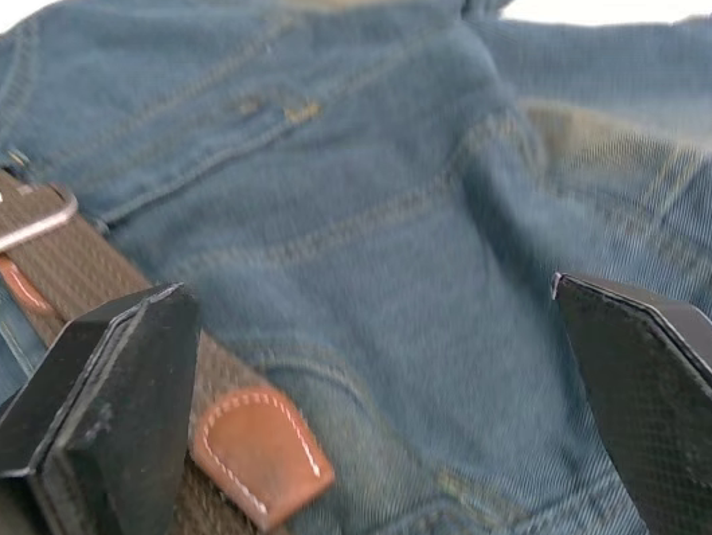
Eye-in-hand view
Q: The spot at pixel (274, 195) is less than 50 cm from camera, true?
A: yep
Q: Nearer to camera: the spot at pixel (98, 88), or the spot at pixel (398, 301)?
A: spot at pixel (398, 301)
Q: Would you say the spot at pixel (450, 36) lies more than 39 cm from where the camera is?
A: nope
Q: Let me know the depth of the spot at pixel (71, 43). (Unit: centimetres) Just the number.
A: 31.1
Q: Estimate depth: the spot at pixel (94, 121). (Unit: centimetres) Just the number.
A: 26.5
Q: What depth would a depth sensor at the camera report for the spot at pixel (437, 363), in centimetres? Just the number.
A: 18.2
